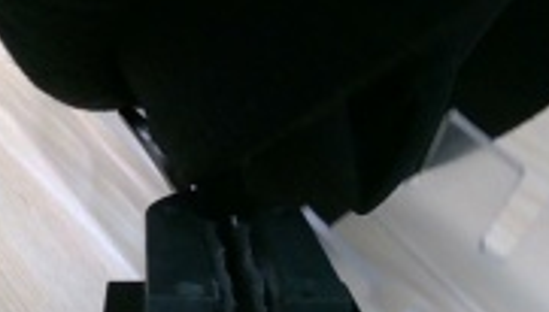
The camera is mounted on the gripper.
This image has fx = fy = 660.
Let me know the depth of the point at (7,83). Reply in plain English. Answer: Its depth is about 286 millimeters.
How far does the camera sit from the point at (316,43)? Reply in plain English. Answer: Somewhere near 72 millimeters.
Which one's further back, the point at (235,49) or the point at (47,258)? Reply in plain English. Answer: It would be the point at (47,258).
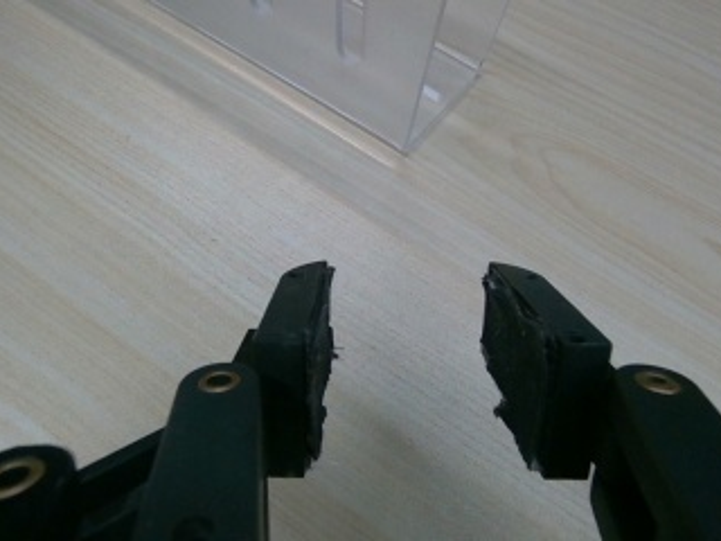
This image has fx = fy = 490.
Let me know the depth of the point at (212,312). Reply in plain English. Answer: Its depth is about 148 millimeters.
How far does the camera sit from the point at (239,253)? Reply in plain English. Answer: Somewhere near 159 millimeters.
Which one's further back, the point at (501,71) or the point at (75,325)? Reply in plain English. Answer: It would be the point at (501,71).
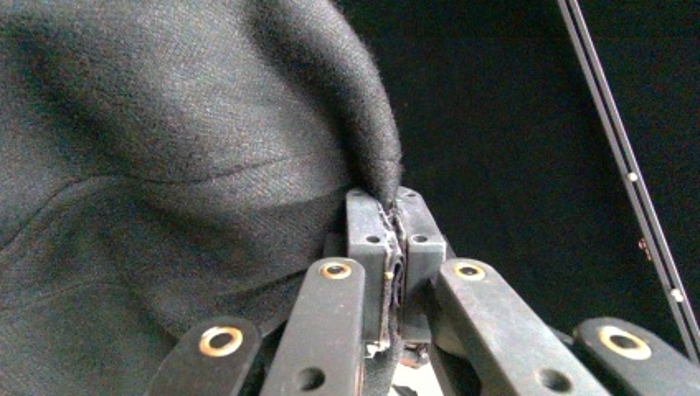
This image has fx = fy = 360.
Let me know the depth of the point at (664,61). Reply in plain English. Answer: Its depth is about 913 millimeters.
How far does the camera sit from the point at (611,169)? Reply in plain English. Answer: Somewhere near 1020 millimeters.
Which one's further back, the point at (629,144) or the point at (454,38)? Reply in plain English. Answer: It would be the point at (454,38).
